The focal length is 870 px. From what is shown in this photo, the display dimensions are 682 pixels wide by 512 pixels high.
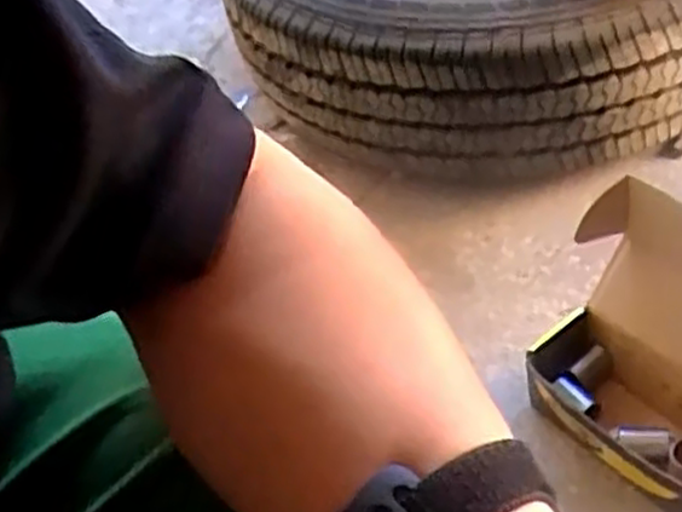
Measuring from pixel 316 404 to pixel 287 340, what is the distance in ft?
0.070

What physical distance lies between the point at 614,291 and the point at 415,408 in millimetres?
446

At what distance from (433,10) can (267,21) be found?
0.577 ft

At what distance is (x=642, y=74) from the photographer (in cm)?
76.8

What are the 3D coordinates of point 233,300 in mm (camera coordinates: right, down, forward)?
(-29, 13, 265)

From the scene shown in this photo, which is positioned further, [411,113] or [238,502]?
[411,113]

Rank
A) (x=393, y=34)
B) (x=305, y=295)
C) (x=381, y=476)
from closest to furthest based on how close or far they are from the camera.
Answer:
(x=381, y=476), (x=305, y=295), (x=393, y=34)

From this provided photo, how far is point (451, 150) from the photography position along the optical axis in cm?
81.9

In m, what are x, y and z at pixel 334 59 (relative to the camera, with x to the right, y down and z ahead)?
(-0.003, -0.182, 0.826)

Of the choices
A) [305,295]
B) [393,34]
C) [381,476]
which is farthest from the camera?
[393,34]

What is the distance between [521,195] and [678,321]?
261 millimetres

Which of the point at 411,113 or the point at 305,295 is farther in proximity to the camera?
the point at 411,113

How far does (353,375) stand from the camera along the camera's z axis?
0.250 m

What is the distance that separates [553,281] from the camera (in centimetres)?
77.2

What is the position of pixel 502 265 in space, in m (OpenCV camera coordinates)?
(0.152, 0.009, 0.807)

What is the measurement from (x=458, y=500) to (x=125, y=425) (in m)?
0.161

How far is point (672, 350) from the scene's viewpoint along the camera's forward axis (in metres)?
0.608

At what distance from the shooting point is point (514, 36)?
76.3 cm

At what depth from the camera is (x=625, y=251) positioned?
25.11 inches

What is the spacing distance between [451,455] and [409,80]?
2.030 feet

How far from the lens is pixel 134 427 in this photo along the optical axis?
343 millimetres

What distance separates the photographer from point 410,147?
2.713ft
